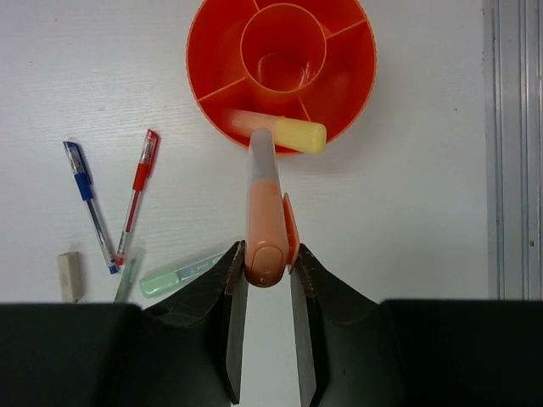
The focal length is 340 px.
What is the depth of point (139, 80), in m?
0.349
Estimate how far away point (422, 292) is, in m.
0.377
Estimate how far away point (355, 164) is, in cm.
36.3
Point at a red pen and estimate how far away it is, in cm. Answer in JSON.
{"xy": [148, 157], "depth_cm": 35.1}
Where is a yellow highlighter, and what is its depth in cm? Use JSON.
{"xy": [302, 136], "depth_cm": 25.0}
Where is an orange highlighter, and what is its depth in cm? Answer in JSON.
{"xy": [272, 239], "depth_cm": 13.0}
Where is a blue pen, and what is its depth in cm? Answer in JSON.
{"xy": [81, 174], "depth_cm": 35.0}
